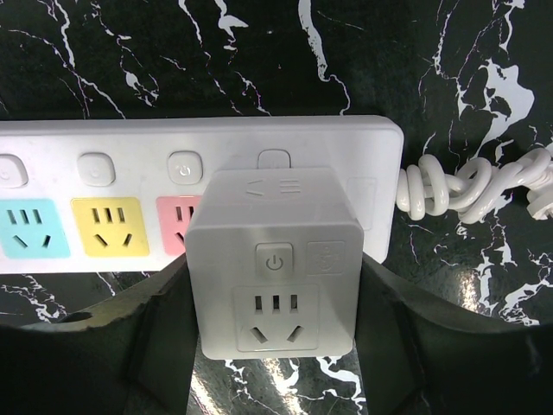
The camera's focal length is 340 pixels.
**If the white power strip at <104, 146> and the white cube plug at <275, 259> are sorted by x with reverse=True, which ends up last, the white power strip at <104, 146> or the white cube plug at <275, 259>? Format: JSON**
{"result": "the white power strip"}

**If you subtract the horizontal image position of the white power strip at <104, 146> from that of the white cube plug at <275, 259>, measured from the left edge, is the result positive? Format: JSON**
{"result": "yes"}

